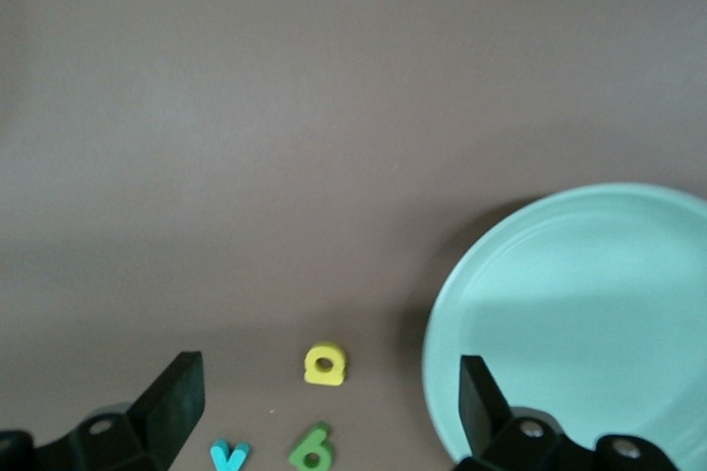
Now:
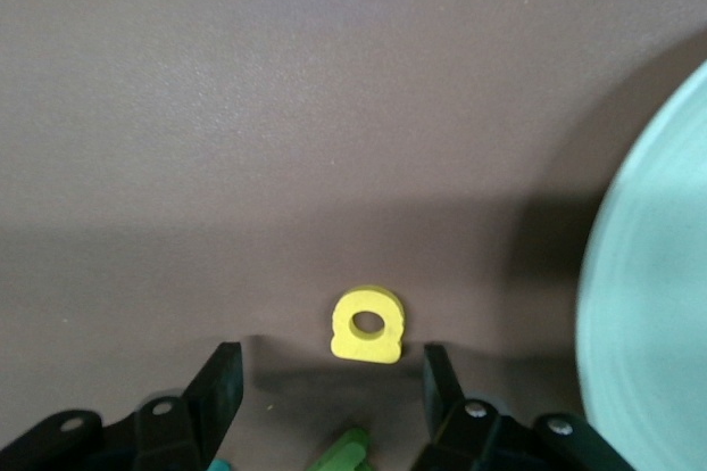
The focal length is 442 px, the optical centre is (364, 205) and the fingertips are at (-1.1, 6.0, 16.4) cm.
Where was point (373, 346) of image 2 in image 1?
[327, 376]
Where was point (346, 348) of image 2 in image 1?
[312, 378]
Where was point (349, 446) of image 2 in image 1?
[316, 431]
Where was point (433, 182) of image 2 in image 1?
[357, 288]
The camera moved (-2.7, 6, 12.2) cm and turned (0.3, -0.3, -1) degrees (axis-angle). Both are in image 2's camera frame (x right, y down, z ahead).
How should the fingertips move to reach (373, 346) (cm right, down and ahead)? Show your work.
Same point in image 1: (327, 376)
Lens distortion: small
Without the rotation = (327, 376) rotated by (-0.3, 0.3, 1) degrees = (326, 378)
Disparity in x = 326 − 373 = -47 px
Pixels from centre = 326 − 364 = -38 px
Depth = (focal length × move right − pixels from centre × move ahead) ÷ disparity = (442 × (-2.7) − (-38) × 12.2) ÷ (-47) = (-1193.4 − (-463.6)) ÷ (-47) = -729.8 ÷ (-47) = 15.5 cm
Right of the camera = (x − centre x) × depth ÷ focal length = (373 − 364) × 15.5 ÷ 442 = 0.3 cm
Down from the camera = (y − centre y) × depth ÷ focal length = (346 − 205) × 15.5 ÷ 442 = 4.9 cm
Offset = (right, down, depth) − fingertips = (0.3, 4.9, 15.5) − (-1.1, 6.0, 16.4) = (1.4, -1.1, -0.9) cm
Between the fingers? maybe
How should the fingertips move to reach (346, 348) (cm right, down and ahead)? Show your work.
Same point in image 1: (312, 378)
Lens distortion: small
Without the rotation = (312, 378) rotated by (-0.3, 0.3, 1) degrees = (311, 380)
Disparity in x = 311 − 346 = -35 px
Pixels from centre = 311 − 364 = -53 px
Depth = (focal length × move right − pixels from centre × move ahead) ÷ disparity = (442 × (-2.7) − (-53) × 12.2) ÷ (-35) = (-1193.4 − (-646.6)) ÷ (-35) = -546.8 ÷ (-35) = 15.6 cm
Right of the camera = (x − centre x) × depth ÷ focal length = (346 − 364) × 15.6 ÷ 442 = -0.6 cm
Down from the camera = (y − centre y) × depth ÷ focal length = (348 − 205) × 15.6 ÷ 442 = 5.0 cm
Offset = (right, down, depth) − fingertips = (-0.6, 5.0, 15.6) − (-1.1, 6.0, 16.4) = (0.5, -1.0, -0.8) cm
Between the fingers? maybe
